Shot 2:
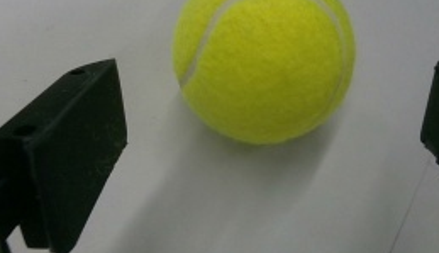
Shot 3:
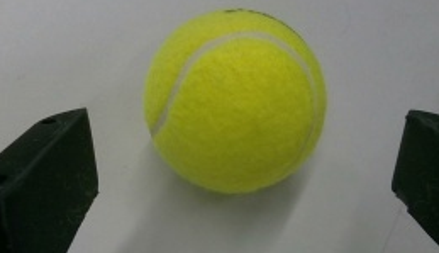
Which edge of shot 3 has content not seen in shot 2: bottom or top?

top

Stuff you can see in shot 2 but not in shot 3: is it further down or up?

down

